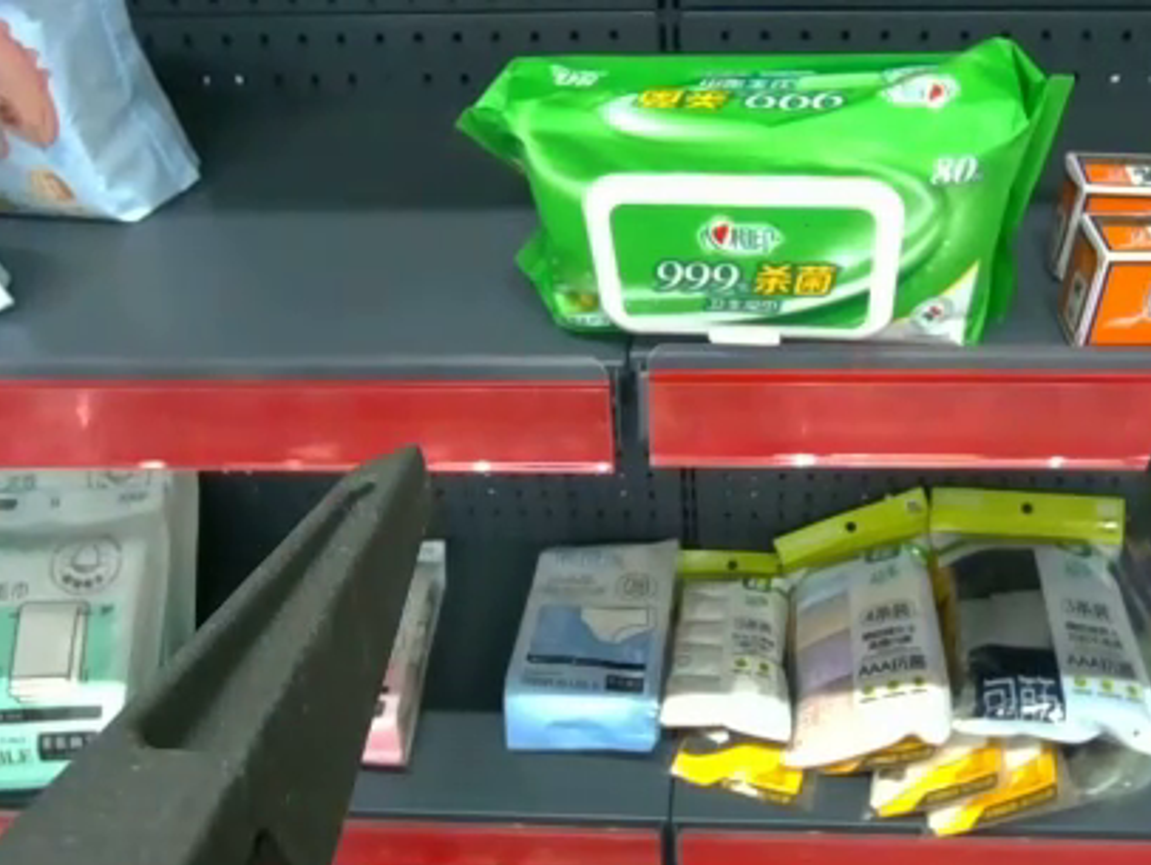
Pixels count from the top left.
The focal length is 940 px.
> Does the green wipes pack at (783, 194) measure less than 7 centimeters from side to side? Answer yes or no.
No
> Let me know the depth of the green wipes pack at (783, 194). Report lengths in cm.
32.2
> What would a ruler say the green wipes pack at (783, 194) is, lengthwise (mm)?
176
